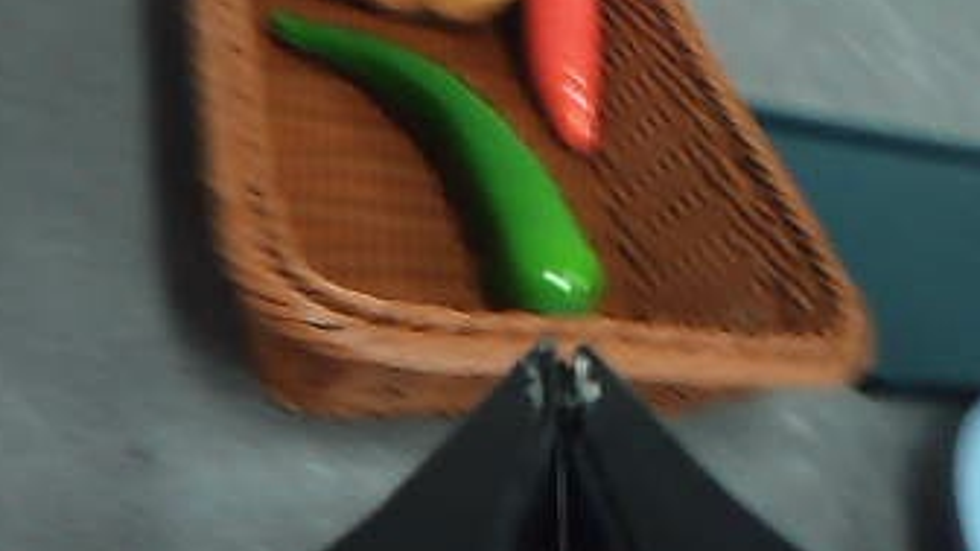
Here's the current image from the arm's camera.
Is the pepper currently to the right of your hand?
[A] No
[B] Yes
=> A
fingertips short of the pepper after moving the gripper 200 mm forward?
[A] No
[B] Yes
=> B
